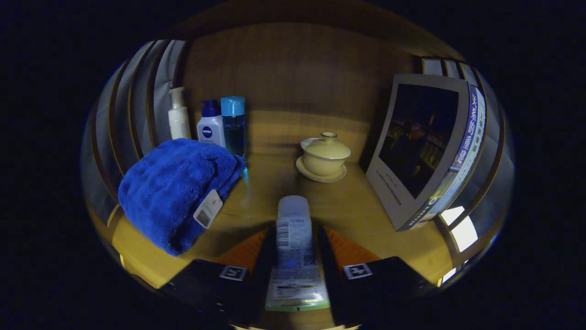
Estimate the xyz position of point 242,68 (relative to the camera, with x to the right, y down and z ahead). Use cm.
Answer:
(-12.8, -27.4, 25.3)

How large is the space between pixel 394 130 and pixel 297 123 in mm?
227

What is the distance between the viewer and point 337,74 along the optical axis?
26.7 centimetres

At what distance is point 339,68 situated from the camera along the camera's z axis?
257mm

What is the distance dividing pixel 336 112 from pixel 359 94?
0.268ft

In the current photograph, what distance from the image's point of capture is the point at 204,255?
0.497 ft

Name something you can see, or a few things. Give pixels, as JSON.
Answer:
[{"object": "white bottle", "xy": [210, 129]}, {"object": "tube", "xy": [294, 248]}, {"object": "blue-capped bottle", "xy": [233, 124]}, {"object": "book", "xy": [428, 151]}, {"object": "wooden countertop", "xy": [275, 183]}]

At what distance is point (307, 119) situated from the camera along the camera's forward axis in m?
0.349

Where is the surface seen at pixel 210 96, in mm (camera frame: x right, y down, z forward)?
(-221, -220, 291)

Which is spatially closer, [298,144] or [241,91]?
[241,91]

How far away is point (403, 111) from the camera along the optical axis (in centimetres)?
21.2

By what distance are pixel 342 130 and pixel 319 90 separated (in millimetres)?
133

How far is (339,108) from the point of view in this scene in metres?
0.327

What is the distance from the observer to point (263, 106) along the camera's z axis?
324mm

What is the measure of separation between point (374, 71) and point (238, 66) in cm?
32.6

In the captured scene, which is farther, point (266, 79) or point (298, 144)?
point (298, 144)

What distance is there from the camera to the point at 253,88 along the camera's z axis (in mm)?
292
